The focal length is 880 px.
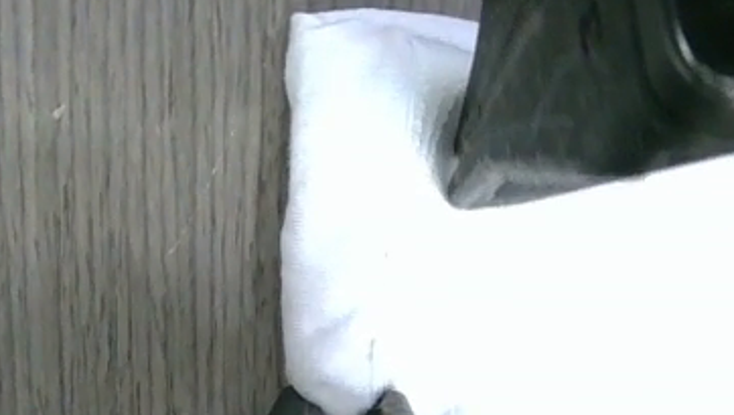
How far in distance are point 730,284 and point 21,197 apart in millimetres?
156

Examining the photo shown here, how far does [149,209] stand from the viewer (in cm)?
13.3

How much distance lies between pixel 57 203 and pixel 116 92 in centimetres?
1.8

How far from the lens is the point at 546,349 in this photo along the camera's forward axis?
173 millimetres

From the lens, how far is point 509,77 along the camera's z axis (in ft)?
0.329

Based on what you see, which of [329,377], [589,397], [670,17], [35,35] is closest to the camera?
[670,17]

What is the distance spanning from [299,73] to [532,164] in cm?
5.6

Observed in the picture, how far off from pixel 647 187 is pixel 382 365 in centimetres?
7.4

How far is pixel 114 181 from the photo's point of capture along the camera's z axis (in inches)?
5.08

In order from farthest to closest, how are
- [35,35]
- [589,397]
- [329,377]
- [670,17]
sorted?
[589,397]
[329,377]
[35,35]
[670,17]

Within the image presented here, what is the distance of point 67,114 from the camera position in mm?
124

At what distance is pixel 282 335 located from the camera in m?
0.149

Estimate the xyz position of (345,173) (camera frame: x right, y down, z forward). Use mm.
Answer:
(-4, -5, 144)

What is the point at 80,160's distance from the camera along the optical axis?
12.6cm

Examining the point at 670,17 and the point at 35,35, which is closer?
the point at 670,17

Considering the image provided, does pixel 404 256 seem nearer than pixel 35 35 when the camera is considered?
No

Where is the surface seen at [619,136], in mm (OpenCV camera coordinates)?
(20, -5, 70)

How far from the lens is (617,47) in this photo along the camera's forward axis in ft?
0.228

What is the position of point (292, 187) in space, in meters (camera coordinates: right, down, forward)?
(-0.012, -0.003, 0.143)

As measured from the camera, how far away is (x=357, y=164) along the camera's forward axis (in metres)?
0.145

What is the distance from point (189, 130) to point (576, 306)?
0.087m

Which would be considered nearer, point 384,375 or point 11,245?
point 11,245
